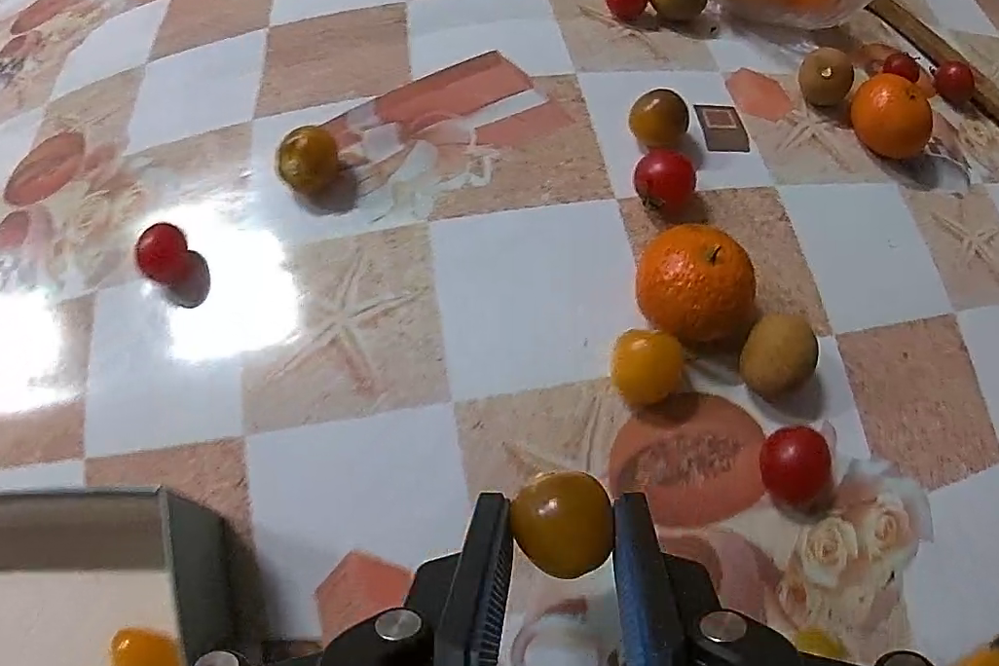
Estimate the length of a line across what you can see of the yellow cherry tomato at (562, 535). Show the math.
True size ≈ 2.1 cm
Opposite edges: (557, 472), (566, 579)
Size in pixels = √((566 - 557)² + (579 - 472)²) = 107 px
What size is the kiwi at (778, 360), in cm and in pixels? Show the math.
True size ≈ 2.4 cm
Opposite edges: (778, 314), (778, 393)
Size in pixels = 393 - 314 = 79 px
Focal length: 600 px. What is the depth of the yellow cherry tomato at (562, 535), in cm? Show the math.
Distance = focal length · true size / size in pixels = 600 · 2.1 / 107 = 11.8 cm
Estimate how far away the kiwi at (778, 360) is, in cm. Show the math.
Distance = focal length · true size / size in pixels = 600 · 2.4 / 79 = 18.2 cm
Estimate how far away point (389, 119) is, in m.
0.21
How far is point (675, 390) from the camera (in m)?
0.18
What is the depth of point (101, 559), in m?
0.14
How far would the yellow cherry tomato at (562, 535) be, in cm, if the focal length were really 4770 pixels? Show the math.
Distance = focal length · true size / size in pixels = 4770 · 2.1 / 107 = 93.6 cm
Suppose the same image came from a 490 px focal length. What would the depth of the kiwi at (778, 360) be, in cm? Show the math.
Distance = focal length · true size / size in pixels = 490 · 2.4 / 79 = 14.9 cm
